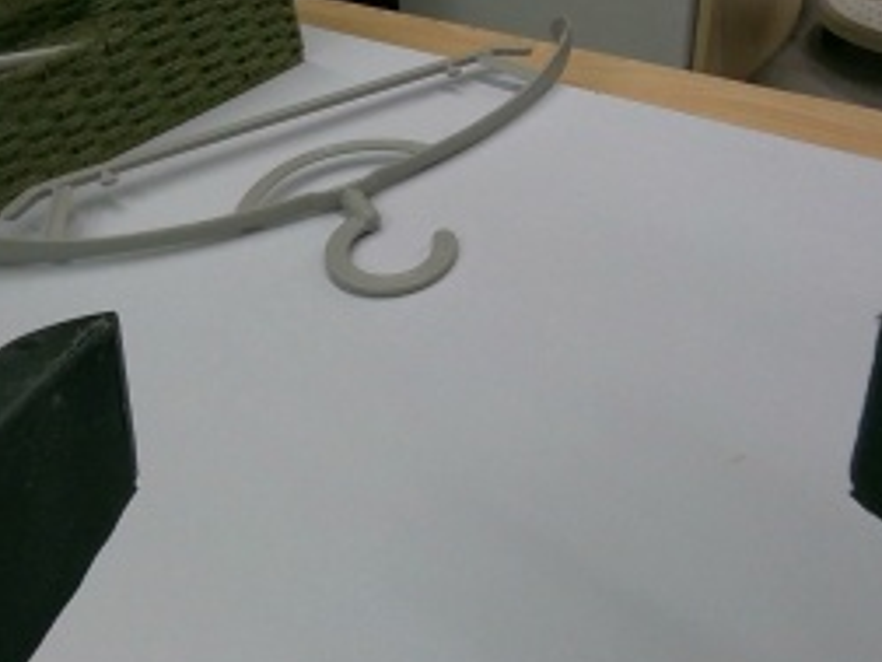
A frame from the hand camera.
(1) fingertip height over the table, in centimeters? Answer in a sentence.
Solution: To bring its tips level with the table, the hand must descend 14.3 cm.
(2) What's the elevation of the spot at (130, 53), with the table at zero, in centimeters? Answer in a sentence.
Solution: The spot at (130, 53) is 5.6 cm above the table.
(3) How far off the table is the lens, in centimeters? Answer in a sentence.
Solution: The lens's height over the table is 22.0 cm.
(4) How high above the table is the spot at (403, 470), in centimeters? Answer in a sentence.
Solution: Relative to the table, the height of the spot at (403, 470) is 0.0 cm.
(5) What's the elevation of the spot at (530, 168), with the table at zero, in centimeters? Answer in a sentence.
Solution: Relative to the table, the height of the spot at (530, 168) is 0.0 cm.
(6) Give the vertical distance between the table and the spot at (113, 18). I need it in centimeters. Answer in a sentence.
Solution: Relative to the table, the height of the spot at (113, 18) is 7.9 cm.
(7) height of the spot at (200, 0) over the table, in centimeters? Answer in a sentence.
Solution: The spot at (200, 0) is 6.9 cm above the table.
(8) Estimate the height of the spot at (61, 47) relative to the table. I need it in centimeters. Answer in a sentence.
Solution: Measured up from the table, the spot at (61, 47) is at 7.4 cm.
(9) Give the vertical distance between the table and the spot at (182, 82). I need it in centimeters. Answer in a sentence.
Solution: Relative to the table, the height of the spot at (182, 82) is 2.6 cm.
